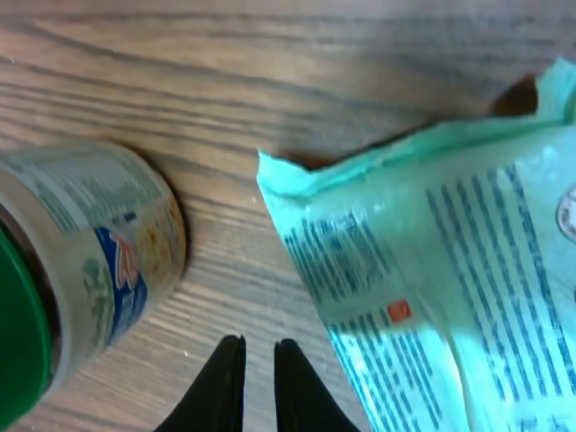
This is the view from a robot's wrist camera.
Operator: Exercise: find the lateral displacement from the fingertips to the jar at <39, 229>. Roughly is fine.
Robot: 2 inches to the left
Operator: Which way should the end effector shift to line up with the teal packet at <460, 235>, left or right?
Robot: right
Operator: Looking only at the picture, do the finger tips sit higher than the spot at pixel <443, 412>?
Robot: yes
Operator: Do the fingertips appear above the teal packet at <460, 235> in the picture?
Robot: no
